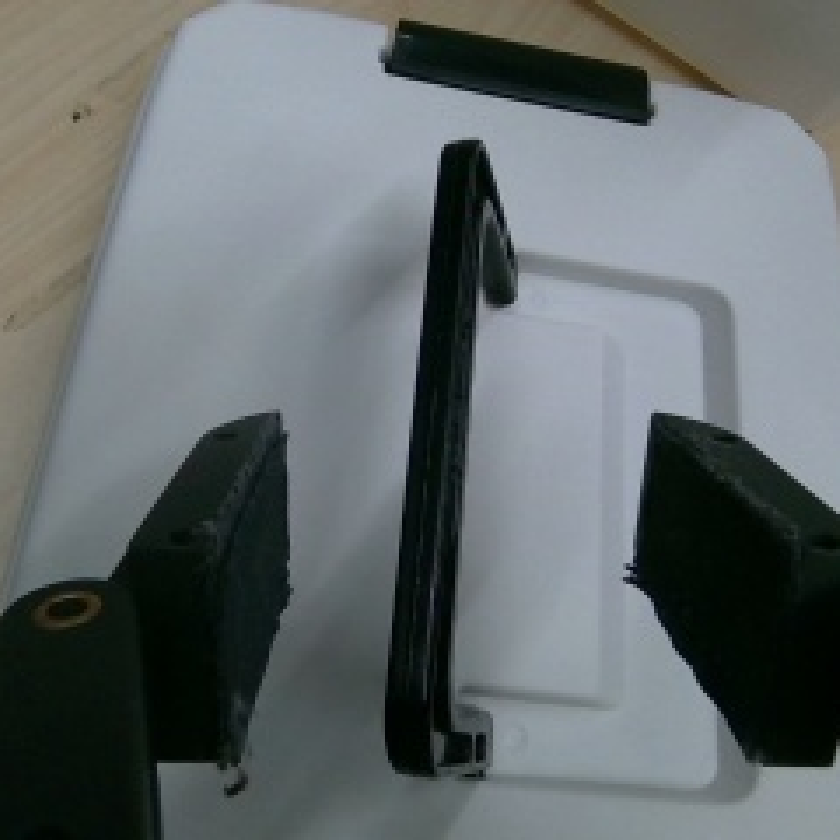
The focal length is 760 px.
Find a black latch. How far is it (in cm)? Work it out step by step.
Pixel: (523, 71)
Edges: (388, 45), (649, 98)
Span in the image = √((649 - 388)² + (98 - 45)²) = 266 px
True span ≈ 6.9 cm
Distance = focal length × true span / span in the image = 760 × 6.9 / 266 = 19.7 cm
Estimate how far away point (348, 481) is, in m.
0.15
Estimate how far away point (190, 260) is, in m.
0.17
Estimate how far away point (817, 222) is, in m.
0.19
